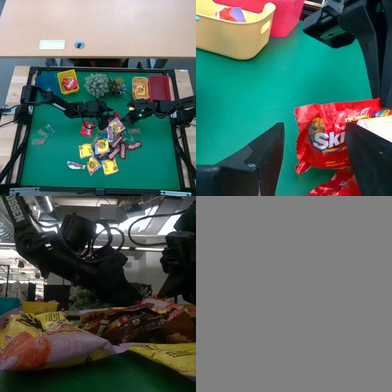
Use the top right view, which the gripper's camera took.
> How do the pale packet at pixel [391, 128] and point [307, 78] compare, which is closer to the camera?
Pretty sure it's the pale packet at pixel [391, 128].
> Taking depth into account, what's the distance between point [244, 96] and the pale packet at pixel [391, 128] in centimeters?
Just about 15 centimeters.
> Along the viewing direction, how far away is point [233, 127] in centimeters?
Point [233, 127] sits about 17 centimeters away.
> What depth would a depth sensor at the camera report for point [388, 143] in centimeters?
Roughly 7 centimeters from the viewpoint.
